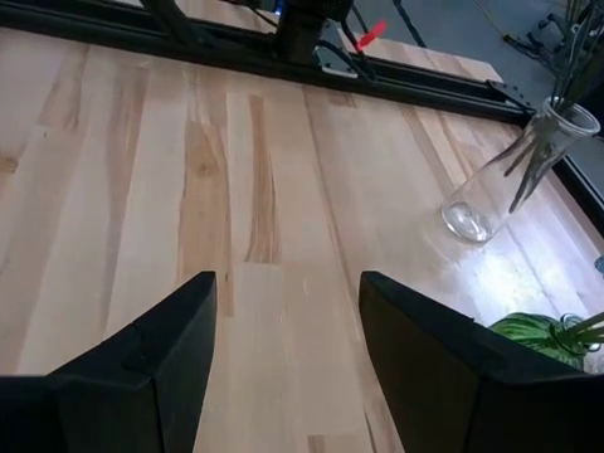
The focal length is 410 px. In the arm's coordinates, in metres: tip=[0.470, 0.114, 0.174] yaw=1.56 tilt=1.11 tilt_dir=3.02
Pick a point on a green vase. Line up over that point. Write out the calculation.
Green vase: at (534, 331)
Spot straight below the gripper: below the picture
Gap right in the picture ≈ 0.214 m
Gap up in the picture ≈ 0.076 m
Picture right, in the arm's axes = (cos(yaw), sin(yaw)) = (cos(1.56), sin(1.56)) = (0.011, 1.000)
Picture up, in the arm's axes = (-sin(yaw), cos(yaw)) = (-1.000, 0.011)
Move = gap right × picture right + gap up × picture up = 0.214 × (0.011, 1.000) + 0.076 × (-1.000, 0.011) = (-0.074, 0.215) m
Goal = tip + move = (0.470, 0.114) + (-0.074, 0.215) = (0.396, 0.329) m
Distance to move = √((-0.074)² + 0.215²) = 0.227 m
Lined up before the move (within 0.02 m)? 0.227 ≥ 0.02, so no
